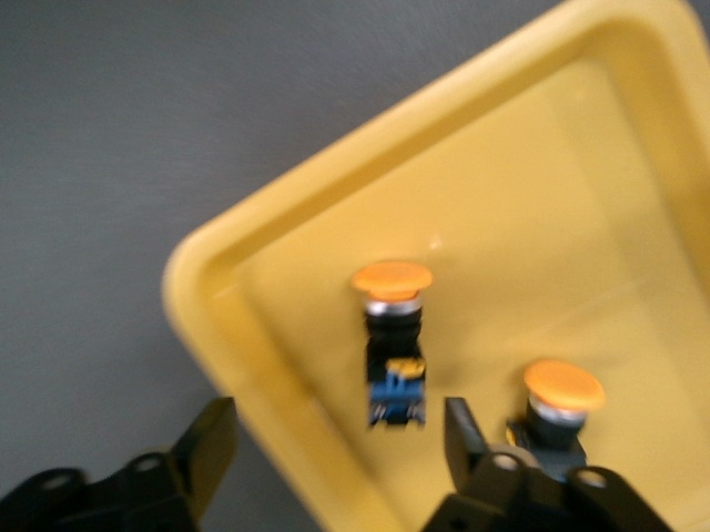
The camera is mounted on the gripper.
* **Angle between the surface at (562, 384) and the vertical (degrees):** 10
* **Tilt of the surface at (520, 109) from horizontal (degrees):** 1
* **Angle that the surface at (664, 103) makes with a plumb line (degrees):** 20
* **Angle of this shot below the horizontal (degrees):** 76
